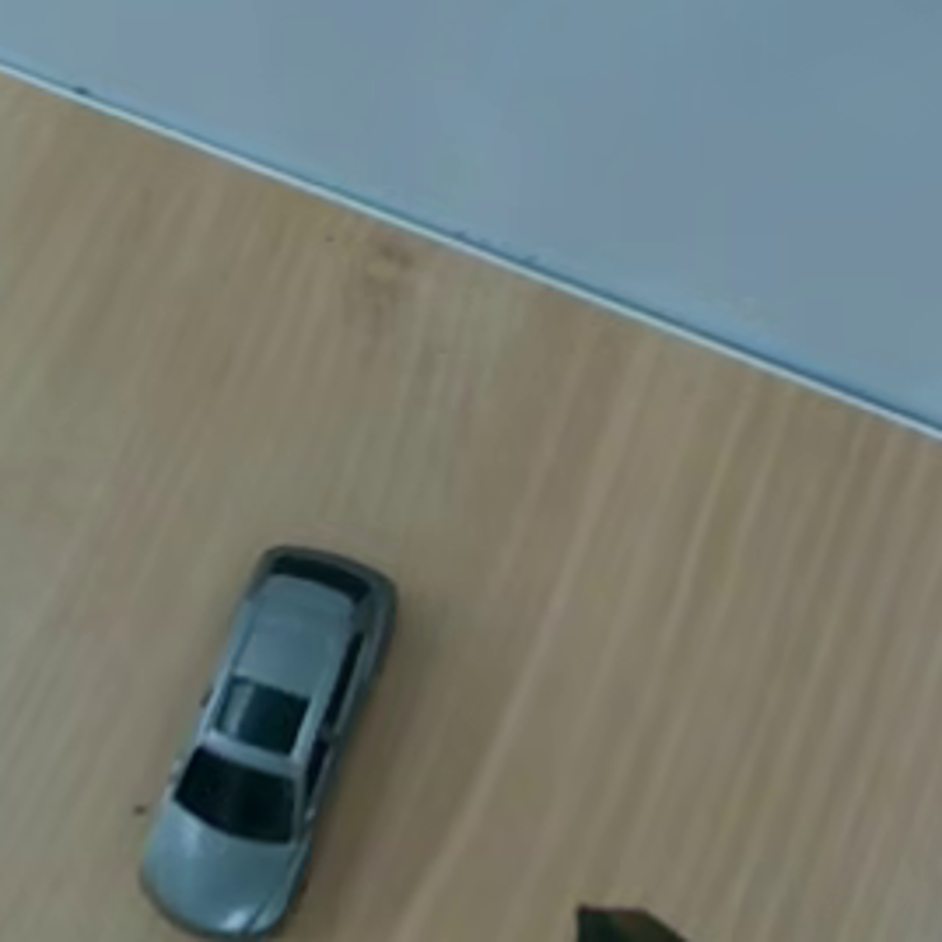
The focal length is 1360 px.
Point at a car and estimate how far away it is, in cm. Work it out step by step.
Pixel: (264, 793)
Edges: (198, 934), (334, 555)
Apparent span = √((334 - 198)² + (934 - 555)²) = 403 px
Real span ≈ 6.6 cm
Distance from the camera = focal length × real span / apparent span = 1360 × 6.6 / 403 = 22.3 cm
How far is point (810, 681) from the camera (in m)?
0.24
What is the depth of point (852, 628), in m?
0.24
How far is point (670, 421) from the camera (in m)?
0.25
